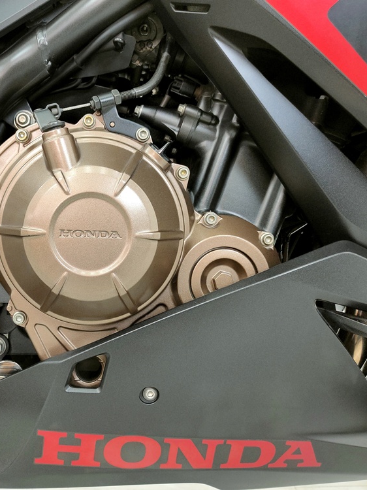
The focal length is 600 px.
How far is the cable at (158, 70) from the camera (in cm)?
59.0
